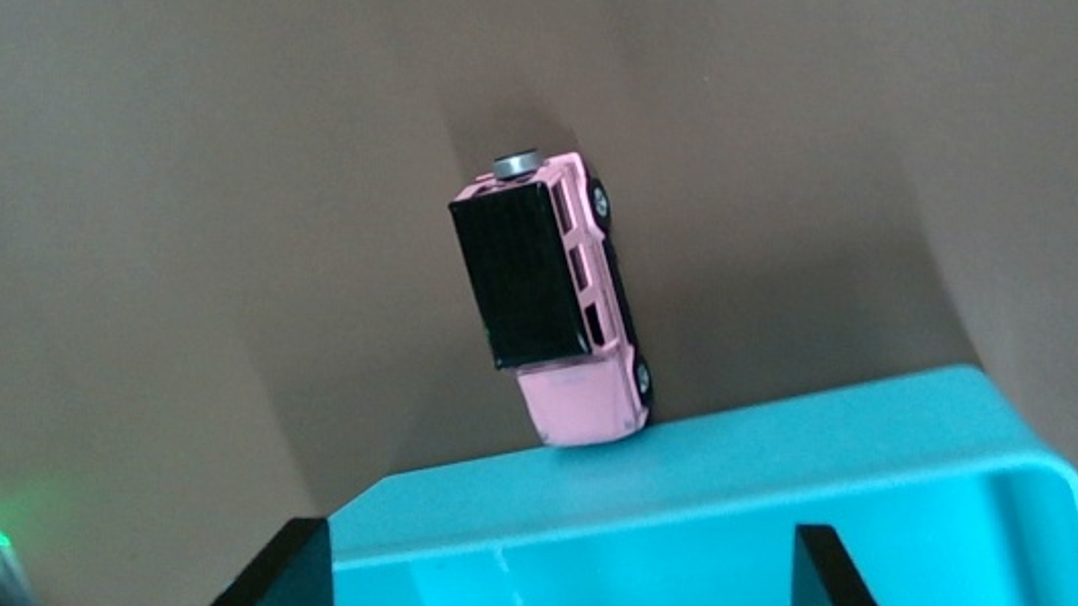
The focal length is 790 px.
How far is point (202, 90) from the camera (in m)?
0.379
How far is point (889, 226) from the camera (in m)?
0.316
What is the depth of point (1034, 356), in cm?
31.5
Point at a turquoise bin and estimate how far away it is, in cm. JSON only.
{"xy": [590, 590], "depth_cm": 38.8}
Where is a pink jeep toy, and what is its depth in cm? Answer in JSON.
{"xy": [531, 220], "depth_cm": 30.3}
